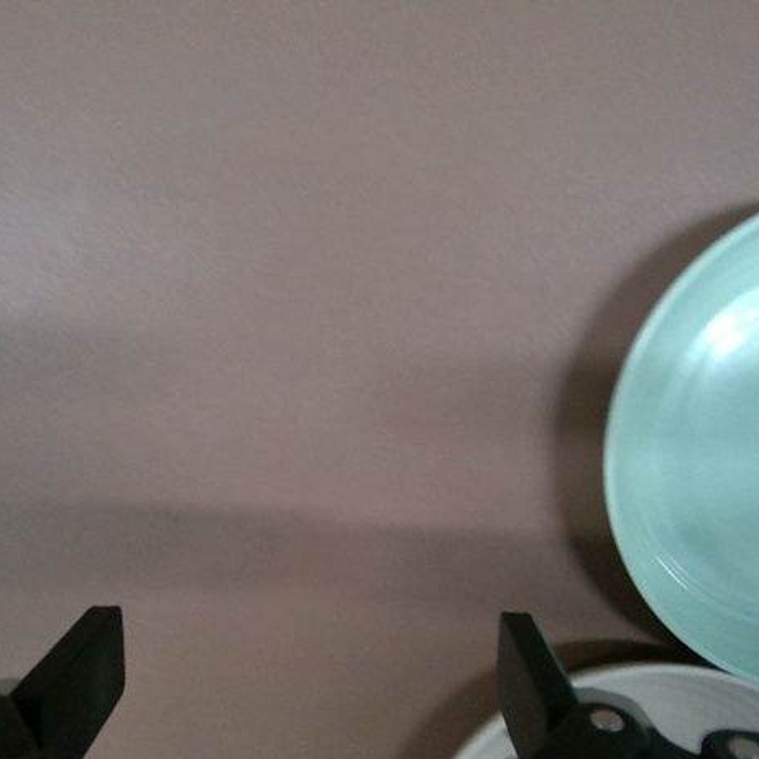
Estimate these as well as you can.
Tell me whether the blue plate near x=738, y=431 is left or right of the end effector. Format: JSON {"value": "right"}
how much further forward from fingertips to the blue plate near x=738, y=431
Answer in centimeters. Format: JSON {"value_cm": 9.3}
